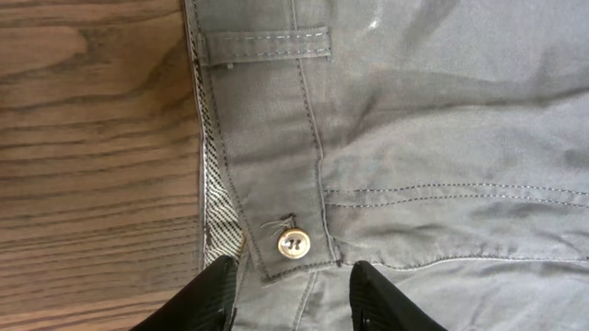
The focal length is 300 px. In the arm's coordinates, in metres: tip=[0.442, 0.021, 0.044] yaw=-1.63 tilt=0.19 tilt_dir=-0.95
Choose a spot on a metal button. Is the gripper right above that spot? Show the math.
Metal button: pixel (293, 240)
Spot straight below the gripper: (277, 201)
Offset right in the image ≈ 0.007 m
Offset up in the image ≈ -0.022 m
Image right, in the arm's axes = (cos(yaw), sin(yaw)) = (cos(-1.63), sin(-1.63)) = (-0.059, -0.998)
Image up, in the arm's axes = (-sin(yaw), cos(yaw)) = (0.998, -0.059)
Move = offset right × image right + offset up × image up = 0.007 × (-0.059, -0.998) + (-0.022) × (0.998, -0.059) = (-0.022, -0.006) m
Goal = tip + move = (0.442, 0.021) + (-0.022, -0.006) = (0.420, 0.015) m
Distance to move = √((-0.022)² + (-0.006)²) = 0.023 m
Lined up (within 0.02 m)? 0.023 ≥ 0.02, so no
